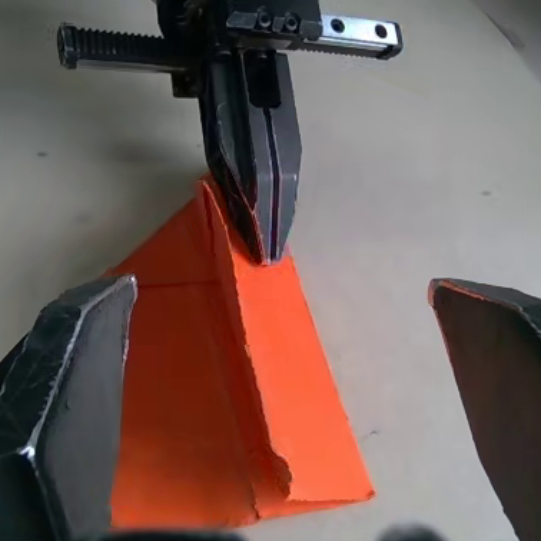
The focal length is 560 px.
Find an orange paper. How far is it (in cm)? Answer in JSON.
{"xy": [238, 438], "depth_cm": 15.7}
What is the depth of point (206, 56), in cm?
19.2
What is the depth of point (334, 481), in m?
0.145
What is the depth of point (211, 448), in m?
0.154
